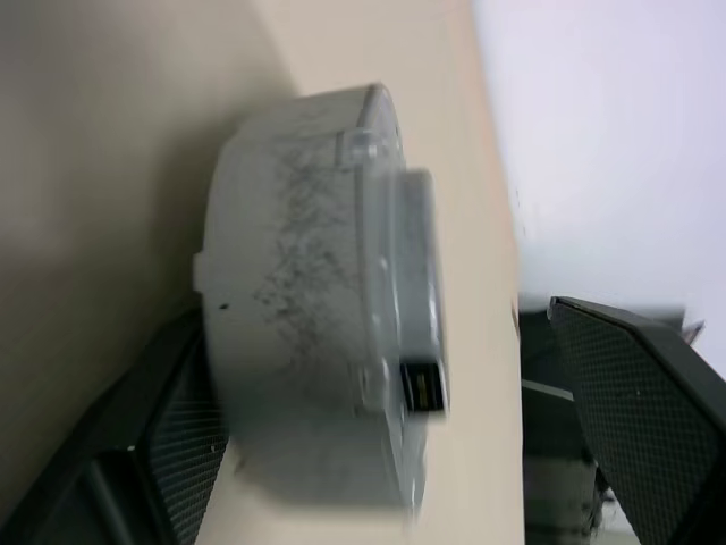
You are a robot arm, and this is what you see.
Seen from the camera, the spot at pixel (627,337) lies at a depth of 0.073 metres.
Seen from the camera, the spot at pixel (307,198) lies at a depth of 0.068 metres.
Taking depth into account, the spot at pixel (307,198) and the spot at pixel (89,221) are 0.037 metres apart.
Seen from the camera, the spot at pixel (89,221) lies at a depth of 0.072 metres.
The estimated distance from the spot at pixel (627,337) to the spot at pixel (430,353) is 0.033 metres.
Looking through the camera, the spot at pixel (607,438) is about 0.080 metres away.
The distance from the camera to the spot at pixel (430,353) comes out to 0.074 metres.
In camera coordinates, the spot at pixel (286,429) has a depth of 0.071 metres.
